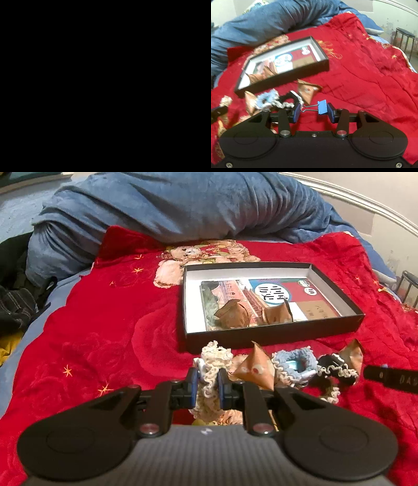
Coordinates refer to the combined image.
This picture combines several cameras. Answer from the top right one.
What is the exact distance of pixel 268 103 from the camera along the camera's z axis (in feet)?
0.653

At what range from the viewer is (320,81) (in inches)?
9.48

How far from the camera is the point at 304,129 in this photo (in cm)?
17.3

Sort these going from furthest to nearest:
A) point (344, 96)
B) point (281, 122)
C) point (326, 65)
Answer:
point (326, 65) → point (344, 96) → point (281, 122)

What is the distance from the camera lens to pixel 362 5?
77.3 centimetres

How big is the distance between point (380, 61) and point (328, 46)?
21.7cm

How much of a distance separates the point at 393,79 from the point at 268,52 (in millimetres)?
490

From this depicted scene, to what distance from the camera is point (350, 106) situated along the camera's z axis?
188mm

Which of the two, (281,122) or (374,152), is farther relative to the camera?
(281,122)

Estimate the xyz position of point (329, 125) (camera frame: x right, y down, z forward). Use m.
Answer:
(0.030, 0.084, 0.170)

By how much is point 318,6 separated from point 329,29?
22.1cm

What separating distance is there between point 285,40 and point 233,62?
426 millimetres

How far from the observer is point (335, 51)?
342 mm

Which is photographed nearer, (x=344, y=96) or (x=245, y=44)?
(x=344, y=96)

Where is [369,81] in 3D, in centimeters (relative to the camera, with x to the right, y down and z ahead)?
(14.2, 0.0, 22.1)

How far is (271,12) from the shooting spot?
17.79 inches

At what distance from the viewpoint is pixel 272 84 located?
260 millimetres
